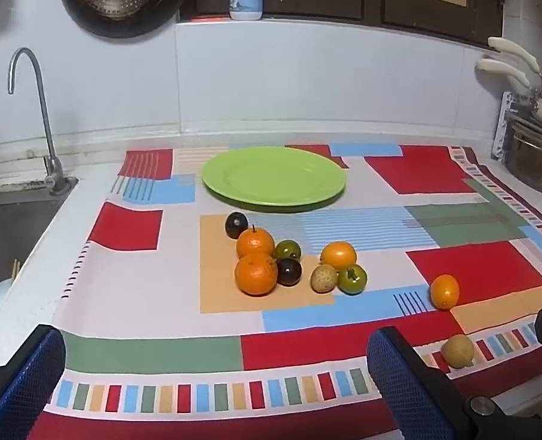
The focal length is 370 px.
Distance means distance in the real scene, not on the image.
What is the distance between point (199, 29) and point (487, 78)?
0.627 metres

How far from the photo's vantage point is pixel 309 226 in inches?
18.00

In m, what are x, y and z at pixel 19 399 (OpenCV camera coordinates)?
(-0.060, 0.045, 0.066)

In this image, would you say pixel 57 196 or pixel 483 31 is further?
pixel 483 31

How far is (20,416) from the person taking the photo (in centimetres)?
6.5

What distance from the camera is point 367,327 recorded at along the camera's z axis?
1.026ft

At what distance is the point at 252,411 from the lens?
0.771 ft

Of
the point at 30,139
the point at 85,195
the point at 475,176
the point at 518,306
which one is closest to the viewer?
the point at 518,306

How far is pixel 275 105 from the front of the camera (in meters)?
0.651

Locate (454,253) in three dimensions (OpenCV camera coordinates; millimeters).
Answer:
(233, 40, 420)

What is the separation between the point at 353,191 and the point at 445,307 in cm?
26.6

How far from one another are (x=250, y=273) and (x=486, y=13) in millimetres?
840

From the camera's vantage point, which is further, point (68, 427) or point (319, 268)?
point (319, 268)

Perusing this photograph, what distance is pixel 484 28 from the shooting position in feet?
2.251

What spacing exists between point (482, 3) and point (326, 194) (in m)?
0.663

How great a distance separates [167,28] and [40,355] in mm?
601

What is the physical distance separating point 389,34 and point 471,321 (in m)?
0.535

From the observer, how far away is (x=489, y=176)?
65.5 centimetres

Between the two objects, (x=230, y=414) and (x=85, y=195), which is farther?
(x=85, y=195)

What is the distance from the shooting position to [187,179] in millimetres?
569

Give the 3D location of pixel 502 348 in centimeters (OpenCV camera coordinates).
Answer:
(22.6, 11.8, 28.4)

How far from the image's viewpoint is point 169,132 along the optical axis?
638mm

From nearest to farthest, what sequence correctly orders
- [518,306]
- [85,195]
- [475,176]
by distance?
[518,306], [85,195], [475,176]
